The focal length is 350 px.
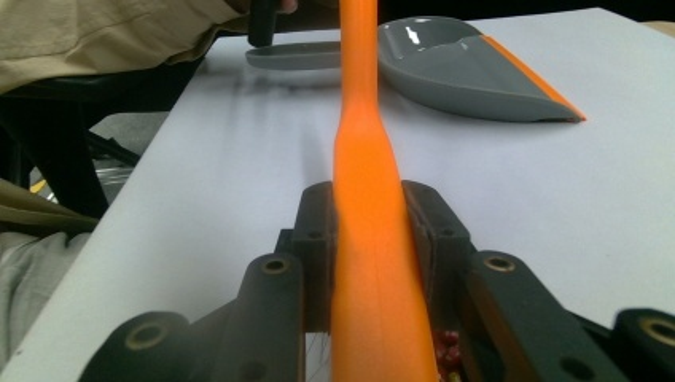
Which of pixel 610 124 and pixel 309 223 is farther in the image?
pixel 610 124

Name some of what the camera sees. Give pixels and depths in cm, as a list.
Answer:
- brush handle [362,239]: 8.5 cm
- dustpan [462,64]: 33.5 cm

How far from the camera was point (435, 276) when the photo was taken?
77 millimetres

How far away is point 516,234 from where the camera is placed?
0.177m

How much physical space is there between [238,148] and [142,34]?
0.144m

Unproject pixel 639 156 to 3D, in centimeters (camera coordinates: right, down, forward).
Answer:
(19.2, -2.1, 21.8)

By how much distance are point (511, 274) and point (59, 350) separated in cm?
18.0

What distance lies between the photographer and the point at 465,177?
0.702ft

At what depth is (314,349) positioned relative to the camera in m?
0.133

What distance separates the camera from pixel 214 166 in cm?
23.8

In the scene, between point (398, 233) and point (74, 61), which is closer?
point (398, 233)

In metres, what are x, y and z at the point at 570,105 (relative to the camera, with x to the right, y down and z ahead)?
(0.181, -0.065, 0.265)

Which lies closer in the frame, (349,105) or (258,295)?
(258,295)

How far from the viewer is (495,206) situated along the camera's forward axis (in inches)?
7.63

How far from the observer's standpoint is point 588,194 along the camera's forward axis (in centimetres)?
19.5

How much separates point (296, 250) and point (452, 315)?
39 mm

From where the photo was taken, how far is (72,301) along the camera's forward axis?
165 millimetres

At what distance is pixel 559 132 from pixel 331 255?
0.235 metres
